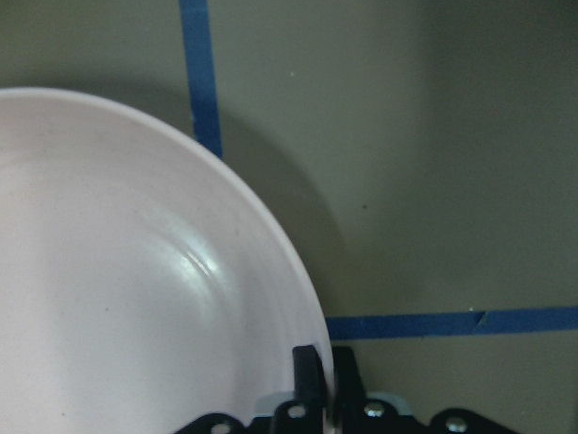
- distance from camera to the surface at <266, 271>: 17cm
- measured distance the surface at <298, 305> to the surface at <466, 350>: 8cm
- direct distance the surface at <23, 346>–the surface at <68, 251>: 5cm
- the surface at <275, 357> distance from the surface at <364, 267>: 5cm
- the surface at <466, 350> camera distance: 19cm
- the surface at <23, 346> depth value: 19cm
